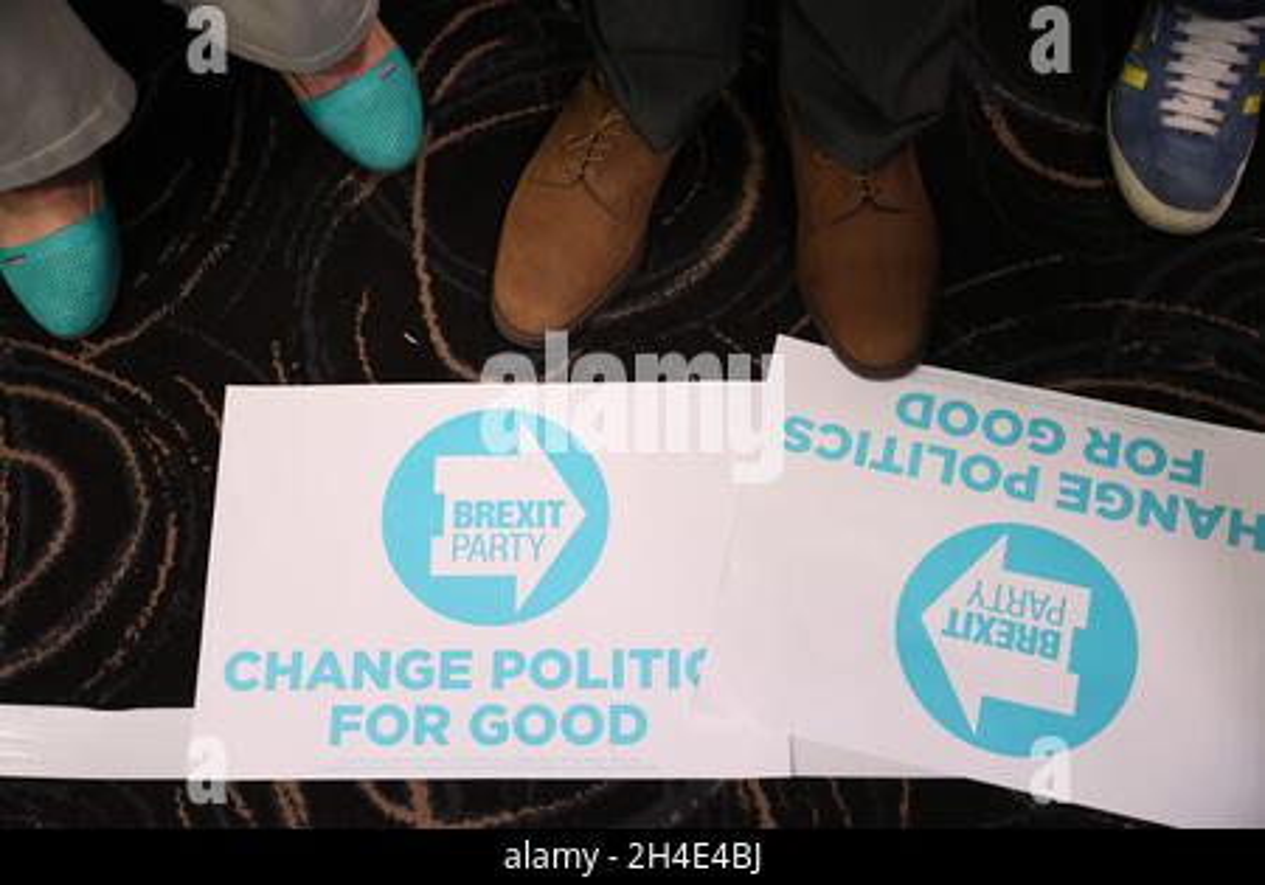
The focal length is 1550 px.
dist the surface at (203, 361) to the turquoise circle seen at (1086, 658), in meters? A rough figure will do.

Measured point to point, the surface at (203, 361) and the turquoise circle seen at (1086, 658) are 0.68 meters apart.

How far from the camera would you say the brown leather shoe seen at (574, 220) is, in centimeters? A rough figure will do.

The brown leather shoe seen at (574, 220) is at a depth of 113 centimeters.

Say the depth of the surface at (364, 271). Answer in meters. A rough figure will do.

Seen from the camera, the surface at (364, 271) lies at a depth of 1.17 meters.

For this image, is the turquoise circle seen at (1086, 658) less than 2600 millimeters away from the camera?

Yes

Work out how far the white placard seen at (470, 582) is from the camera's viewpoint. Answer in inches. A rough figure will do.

The distance from the camera to the white placard seen at (470, 582) is 44 inches.

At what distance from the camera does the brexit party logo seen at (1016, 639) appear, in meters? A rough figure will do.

The brexit party logo seen at (1016, 639) is at a depth of 1.10 meters.

